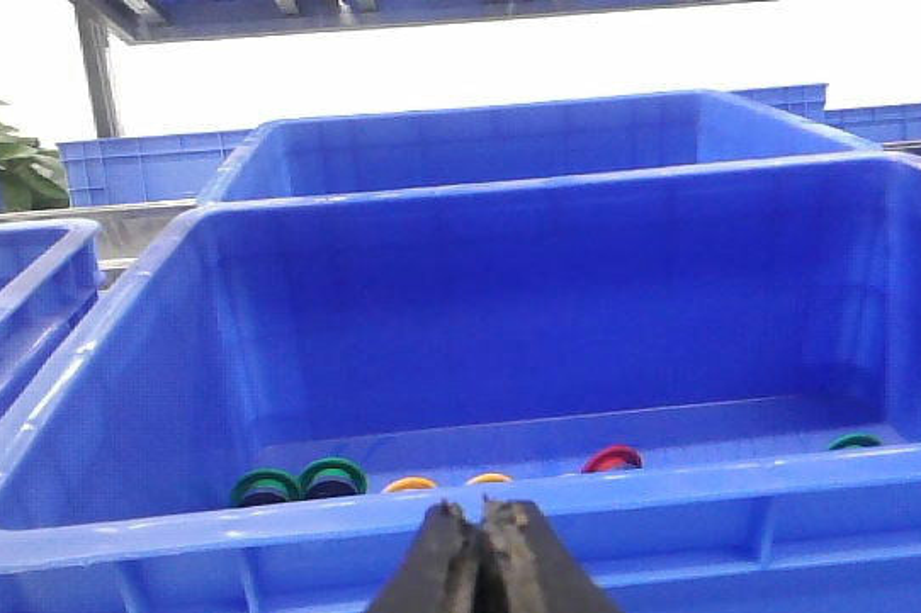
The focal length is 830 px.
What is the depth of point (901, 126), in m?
1.93
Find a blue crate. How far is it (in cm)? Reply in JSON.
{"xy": [349, 153], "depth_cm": 79.0}
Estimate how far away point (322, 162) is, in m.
0.79
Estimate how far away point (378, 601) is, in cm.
8.9
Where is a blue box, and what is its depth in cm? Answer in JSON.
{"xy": [17, 284], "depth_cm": 38.1}
